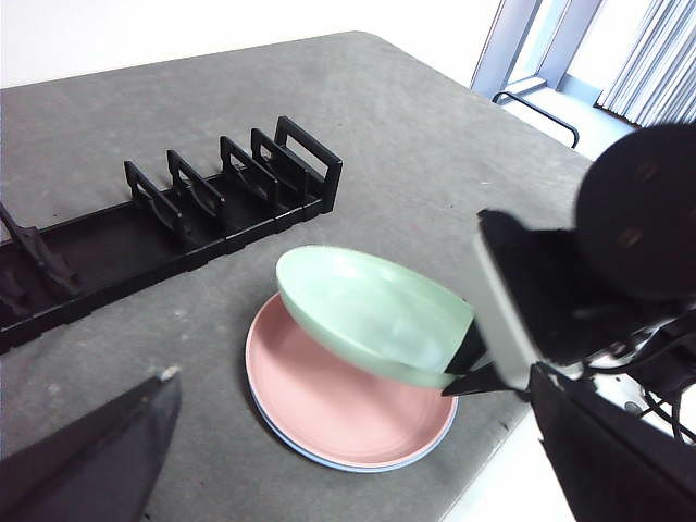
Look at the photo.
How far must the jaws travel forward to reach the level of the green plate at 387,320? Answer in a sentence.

Along where the gripper points, the separation between its tips and the green plate at 387,320 is 31.0 cm.

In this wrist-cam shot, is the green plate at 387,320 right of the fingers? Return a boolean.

True

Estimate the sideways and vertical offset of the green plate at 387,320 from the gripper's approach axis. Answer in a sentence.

The in-plane displacement from the gripper axis to the green plate at 387,320 amounts to 2.8 cm right and 14.3 cm down.

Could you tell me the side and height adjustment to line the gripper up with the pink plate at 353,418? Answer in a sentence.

Aiming the tool tip at the pink plate at 353,418 without moving forward requires 0.3 cm left and 21.8 cm down.

